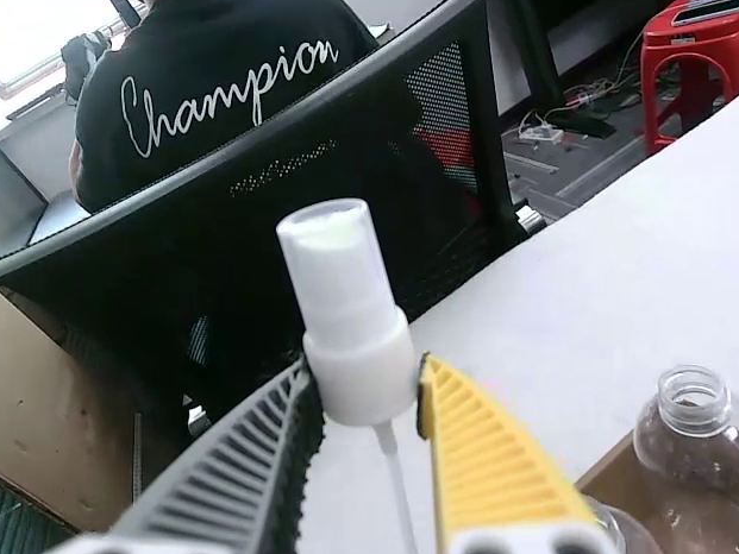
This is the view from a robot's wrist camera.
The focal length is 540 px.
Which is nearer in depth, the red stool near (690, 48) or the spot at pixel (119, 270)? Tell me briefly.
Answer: That's the spot at pixel (119, 270).
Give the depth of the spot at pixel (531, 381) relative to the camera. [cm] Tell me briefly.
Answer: About 33.1 centimetres.
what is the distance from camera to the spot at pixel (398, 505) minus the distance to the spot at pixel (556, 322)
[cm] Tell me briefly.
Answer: -5.2 centimetres.
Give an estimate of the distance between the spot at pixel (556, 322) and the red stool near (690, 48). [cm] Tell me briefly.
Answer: That's roughly 124.5 centimetres.
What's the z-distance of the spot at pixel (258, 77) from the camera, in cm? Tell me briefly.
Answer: 60.9 centimetres or so.
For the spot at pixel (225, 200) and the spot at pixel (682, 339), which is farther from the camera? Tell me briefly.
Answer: the spot at pixel (225, 200)
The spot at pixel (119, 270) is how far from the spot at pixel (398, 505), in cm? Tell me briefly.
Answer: Best guess: 27.7 centimetres.
